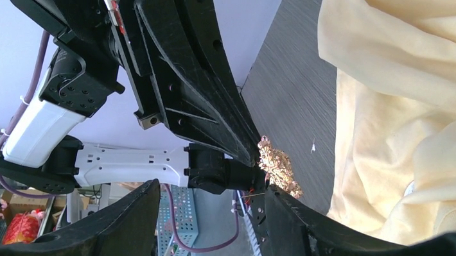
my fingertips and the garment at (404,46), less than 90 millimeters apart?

No.

